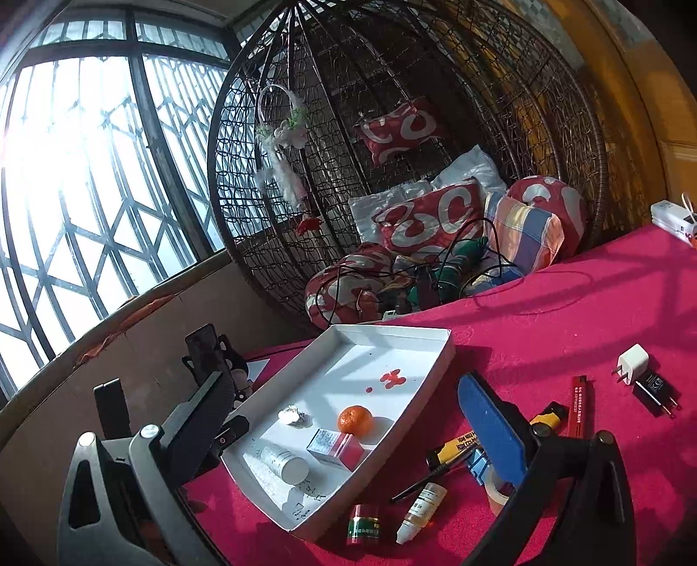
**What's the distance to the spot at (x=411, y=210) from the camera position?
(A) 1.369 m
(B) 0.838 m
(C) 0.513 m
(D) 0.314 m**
(B) 0.838 m

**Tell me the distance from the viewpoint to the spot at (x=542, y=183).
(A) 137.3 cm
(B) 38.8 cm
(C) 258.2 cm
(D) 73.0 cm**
(B) 38.8 cm

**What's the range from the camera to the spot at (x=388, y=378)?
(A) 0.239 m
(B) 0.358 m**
(B) 0.358 m

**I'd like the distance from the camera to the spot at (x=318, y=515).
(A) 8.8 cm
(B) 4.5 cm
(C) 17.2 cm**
(C) 17.2 cm

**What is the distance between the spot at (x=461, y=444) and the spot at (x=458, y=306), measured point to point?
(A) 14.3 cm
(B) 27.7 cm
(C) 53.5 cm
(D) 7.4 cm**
(B) 27.7 cm

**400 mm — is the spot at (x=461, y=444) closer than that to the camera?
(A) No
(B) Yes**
(B) Yes

